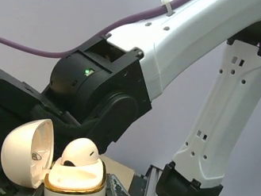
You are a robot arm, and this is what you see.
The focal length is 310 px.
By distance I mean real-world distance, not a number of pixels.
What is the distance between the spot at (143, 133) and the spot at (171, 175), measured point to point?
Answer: Close to 32.2 centimetres.
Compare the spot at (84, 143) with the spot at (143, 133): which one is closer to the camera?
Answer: Closer: the spot at (84, 143)
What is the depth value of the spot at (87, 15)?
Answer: Somewhere near 75.0 centimetres.
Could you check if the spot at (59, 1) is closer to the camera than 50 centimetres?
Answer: no
